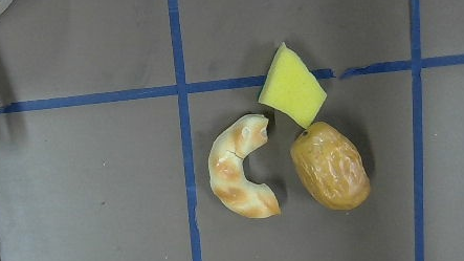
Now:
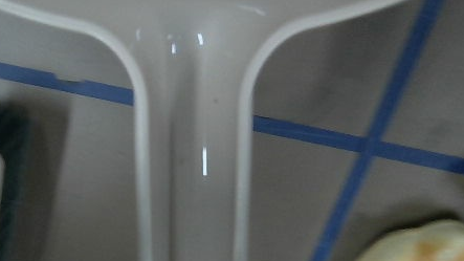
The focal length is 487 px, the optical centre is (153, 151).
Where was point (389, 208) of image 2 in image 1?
[212, 122]
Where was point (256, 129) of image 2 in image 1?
[116, 100]
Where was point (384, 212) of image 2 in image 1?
[211, 125]
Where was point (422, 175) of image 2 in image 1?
[219, 95]
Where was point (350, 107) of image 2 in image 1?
[160, 70]
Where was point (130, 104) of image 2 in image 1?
[42, 109]
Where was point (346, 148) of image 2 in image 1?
[170, 94]
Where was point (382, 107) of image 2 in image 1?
[177, 64]
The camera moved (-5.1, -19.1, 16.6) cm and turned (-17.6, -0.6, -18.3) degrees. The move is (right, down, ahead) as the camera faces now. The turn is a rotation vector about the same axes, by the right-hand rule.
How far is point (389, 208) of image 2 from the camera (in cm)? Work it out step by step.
Same point in image 1: (212, 122)
Lens distortion: small
Without the rotation = (212, 122) rotated by (17.6, 0.6, 18.3) degrees = (252, -10)
Parallax in y = -10 - 208 = -218 px
Pixels from centre = -10 - 151 = -161 px
Depth = (focal length * move down - pixels from centre * move ahead) / parallax = (487 * (-19.1) - (-161) * 16.6) / (-218) = (-9301.7 - (-2672.6)) / (-218) = -6629.1 / (-218) = 30.4 cm
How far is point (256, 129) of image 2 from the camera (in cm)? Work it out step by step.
Same point in image 1: (116, 100)
Lens distortion: small
Without the rotation = (116, 100) rotated by (17.6, 0.6, 18.3) degrees = (163, -68)
Parallax in y = -68 - 129 = -197 px
Pixels from centre = -68 - 151 = -219 px
Depth = (focal length * move down - pixels from centre * move ahead) / parallax = (487 * (-19.1) - (-219) * 16.6) / (-197) = (-9301.7 - (-3635.4)) / (-197) = -5666.3 / (-197) = 28.8 cm
